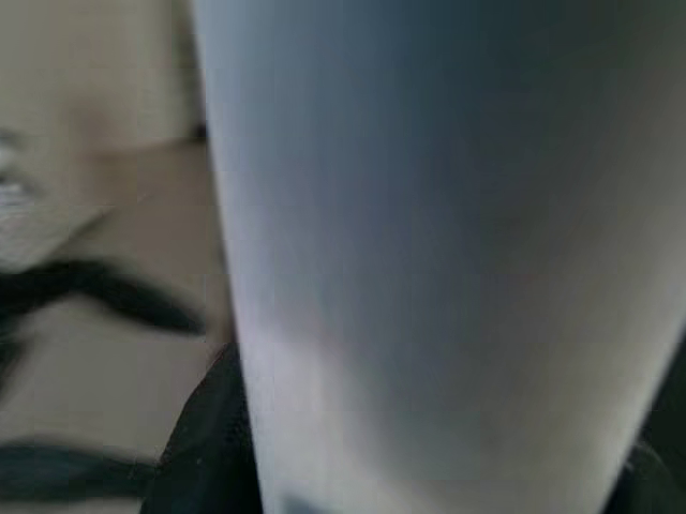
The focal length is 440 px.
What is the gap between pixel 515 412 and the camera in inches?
2.16

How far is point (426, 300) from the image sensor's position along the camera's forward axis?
1.92 inches

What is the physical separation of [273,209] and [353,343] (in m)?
0.019

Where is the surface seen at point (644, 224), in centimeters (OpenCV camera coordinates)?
(3.1, -0.3, 4.5)

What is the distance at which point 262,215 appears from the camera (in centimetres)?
5.2

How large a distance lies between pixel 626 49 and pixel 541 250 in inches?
0.77

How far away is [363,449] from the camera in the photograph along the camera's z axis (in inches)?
2.36

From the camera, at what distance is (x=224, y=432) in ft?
0.207

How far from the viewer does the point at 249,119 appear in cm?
4.8

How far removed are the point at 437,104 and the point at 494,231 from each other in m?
0.014

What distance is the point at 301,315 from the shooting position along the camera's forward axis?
0.054 m

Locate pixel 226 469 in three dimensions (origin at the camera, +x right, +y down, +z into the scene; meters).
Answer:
(-0.016, 0.031, 0.061)

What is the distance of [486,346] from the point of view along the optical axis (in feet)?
0.165

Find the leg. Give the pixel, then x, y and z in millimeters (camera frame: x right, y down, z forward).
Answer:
(429, 246), at (9, -1, 46)

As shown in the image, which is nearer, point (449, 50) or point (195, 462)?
point (449, 50)
